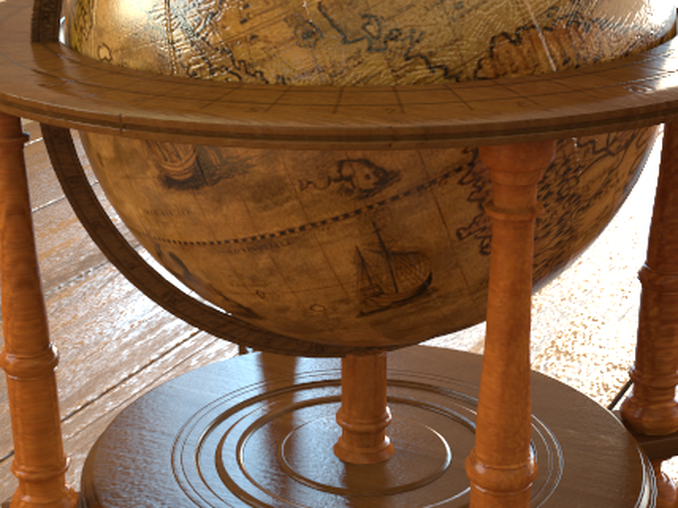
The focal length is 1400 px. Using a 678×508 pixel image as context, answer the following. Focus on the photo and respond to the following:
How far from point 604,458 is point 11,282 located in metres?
1.03

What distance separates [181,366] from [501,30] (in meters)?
1.76

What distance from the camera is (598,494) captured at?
7.45 ft

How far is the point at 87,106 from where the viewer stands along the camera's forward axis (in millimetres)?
1665

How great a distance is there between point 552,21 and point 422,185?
0.26 meters

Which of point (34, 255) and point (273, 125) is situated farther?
point (34, 255)

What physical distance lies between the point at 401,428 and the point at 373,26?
3.17 feet

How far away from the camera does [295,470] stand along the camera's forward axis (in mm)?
2346

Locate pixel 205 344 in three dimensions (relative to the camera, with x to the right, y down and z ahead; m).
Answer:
(-0.33, 0.22, 3.46)

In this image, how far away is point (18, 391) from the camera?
7.07 ft

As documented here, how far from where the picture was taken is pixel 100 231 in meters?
2.13

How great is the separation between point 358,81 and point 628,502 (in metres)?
0.90

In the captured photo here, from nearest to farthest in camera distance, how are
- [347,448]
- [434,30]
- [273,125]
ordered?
[273,125] < [434,30] < [347,448]

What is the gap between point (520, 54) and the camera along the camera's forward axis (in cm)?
177

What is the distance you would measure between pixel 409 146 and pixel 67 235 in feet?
9.22

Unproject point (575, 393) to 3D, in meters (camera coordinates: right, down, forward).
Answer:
(0.44, 0.26, 2.63)

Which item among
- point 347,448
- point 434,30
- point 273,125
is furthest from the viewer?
point 347,448

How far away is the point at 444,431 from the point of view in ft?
8.20

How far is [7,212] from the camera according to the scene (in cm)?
206

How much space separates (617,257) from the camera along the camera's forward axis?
4.02 meters

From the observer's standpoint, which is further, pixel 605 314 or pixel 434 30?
pixel 605 314

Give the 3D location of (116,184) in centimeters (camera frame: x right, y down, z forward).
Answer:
(-32, -10, 199)

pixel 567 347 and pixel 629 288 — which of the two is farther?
pixel 629 288
